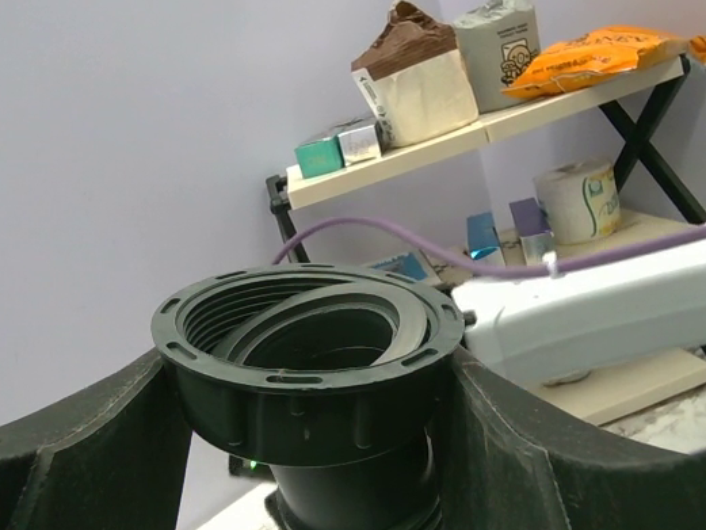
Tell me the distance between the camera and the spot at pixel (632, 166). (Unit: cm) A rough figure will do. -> approximately 76 centimeters
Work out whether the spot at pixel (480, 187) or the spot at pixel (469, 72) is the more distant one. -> the spot at pixel (480, 187)
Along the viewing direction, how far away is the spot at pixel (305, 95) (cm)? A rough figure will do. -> approximately 84 centimeters
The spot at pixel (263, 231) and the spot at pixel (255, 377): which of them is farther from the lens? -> the spot at pixel (263, 231)
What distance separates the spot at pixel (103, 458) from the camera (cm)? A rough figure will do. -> approximately 8 centimeters
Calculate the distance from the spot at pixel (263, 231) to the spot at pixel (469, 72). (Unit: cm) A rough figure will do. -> approximately 37 centimeters
